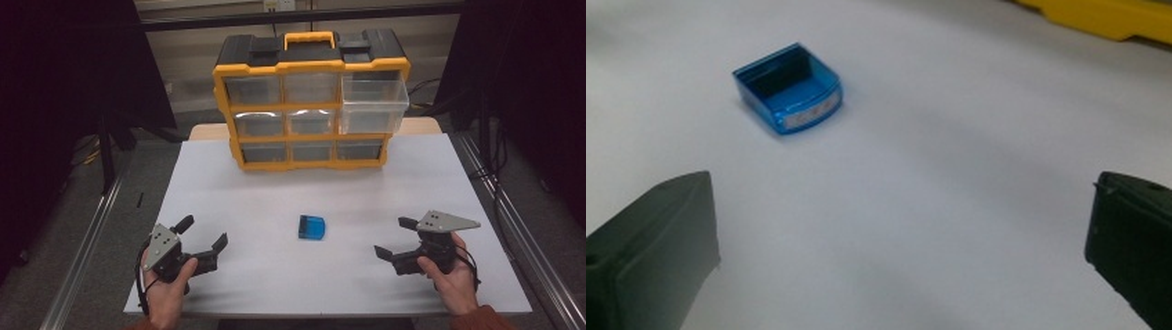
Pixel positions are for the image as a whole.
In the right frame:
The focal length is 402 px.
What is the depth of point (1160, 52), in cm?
25.4
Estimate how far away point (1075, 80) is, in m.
0.244
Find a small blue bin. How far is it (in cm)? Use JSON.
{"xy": [789, 89], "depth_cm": 26.3}
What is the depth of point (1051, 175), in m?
0.195
